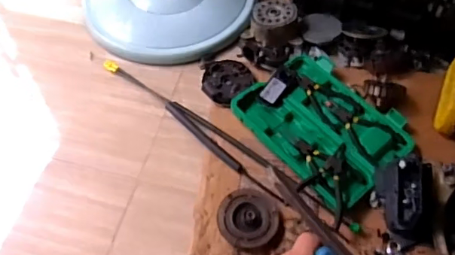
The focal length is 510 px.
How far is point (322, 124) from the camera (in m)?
0.947
